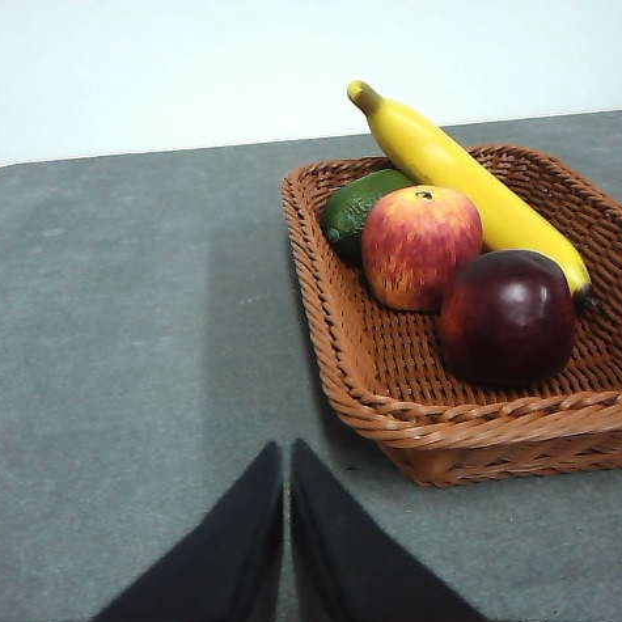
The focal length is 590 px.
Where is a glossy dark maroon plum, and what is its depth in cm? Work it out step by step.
Position in the image: (508, 317)
Endpoints: (438, 319), (574, 319)
Size in the image = 574 - 438 = 136 px
Real size ~ 6.1 cm
Distance = focal length * real size / size in the image = 590 * 6.1 / 136 = 26.5 cm
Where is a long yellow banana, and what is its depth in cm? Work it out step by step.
Position in the image: (466, 177)
Endpoints: (348, 86), (579, 288)
Size in the image = sqrt((579 - 348)**2 + (288 - 86)**2) = 307 px
Real size ~ 18.9 cm
Distance = focal length * real size / size in the image = 590 * 18.9 / 307 = 36.3 cm
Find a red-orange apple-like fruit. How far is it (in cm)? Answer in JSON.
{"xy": [420, 245], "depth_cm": 32.3}
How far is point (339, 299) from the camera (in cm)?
31.1
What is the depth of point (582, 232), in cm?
36.5
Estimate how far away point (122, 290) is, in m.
0.42
